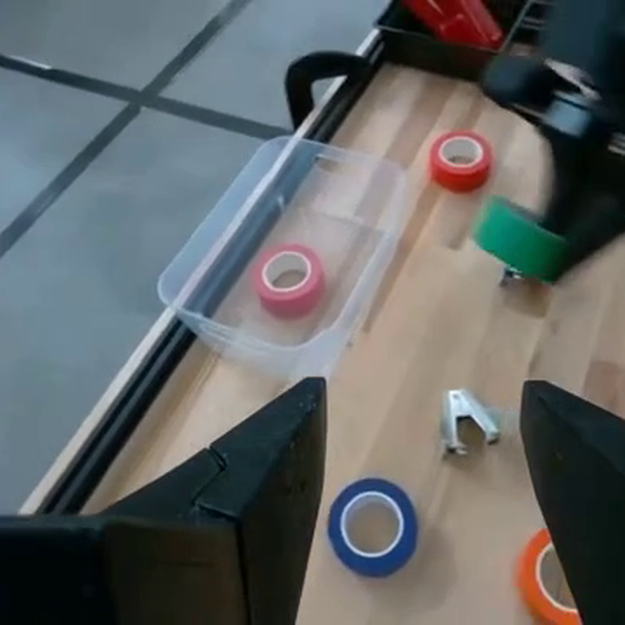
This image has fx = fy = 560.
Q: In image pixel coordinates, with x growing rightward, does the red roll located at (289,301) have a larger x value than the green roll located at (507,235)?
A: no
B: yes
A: A
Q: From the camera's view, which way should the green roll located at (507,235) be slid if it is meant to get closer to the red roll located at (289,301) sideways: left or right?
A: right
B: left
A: B
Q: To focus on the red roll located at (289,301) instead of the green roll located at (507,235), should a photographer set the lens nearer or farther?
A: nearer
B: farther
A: B
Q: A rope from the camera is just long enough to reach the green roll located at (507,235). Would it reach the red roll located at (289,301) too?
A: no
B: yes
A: A
